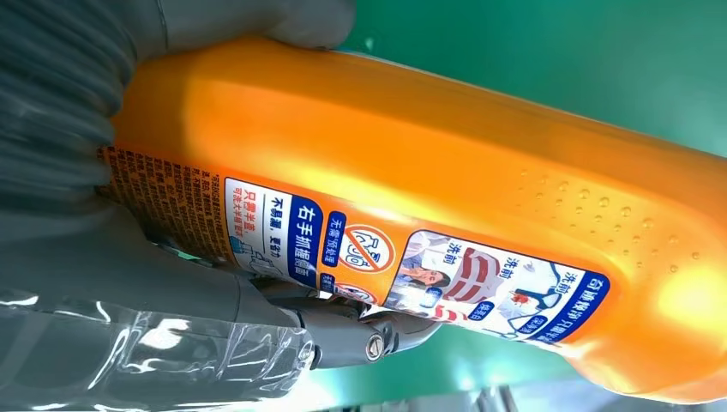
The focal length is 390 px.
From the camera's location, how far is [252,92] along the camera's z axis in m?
0.087

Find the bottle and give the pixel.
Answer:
(447, 180)
